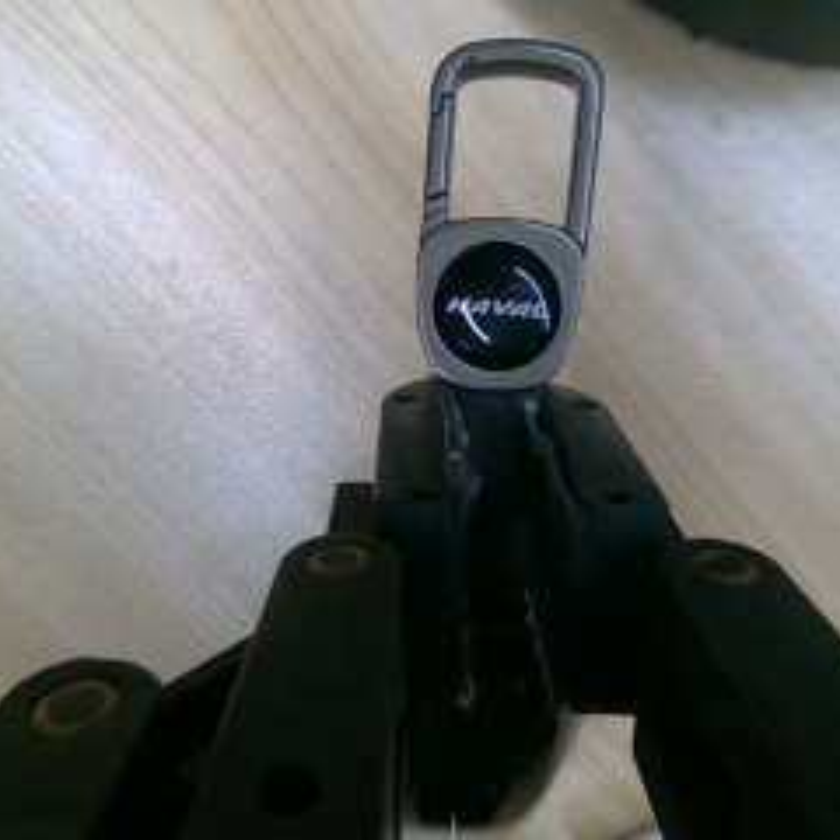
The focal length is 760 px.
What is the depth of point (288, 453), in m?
0.150
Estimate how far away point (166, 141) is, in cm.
13.7
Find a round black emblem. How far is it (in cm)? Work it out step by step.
Position in the image: (495, 299)
Opposite edges: (497, 243), (497, 369)
Apparent size = 369 − 243 = 126 px
True size ≈ 1.5 cm
Depth = focal length × true size ÷ apparent size = 760 × 1.5 ÷ 126 = 9.0 cm
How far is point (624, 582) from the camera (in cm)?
7.8
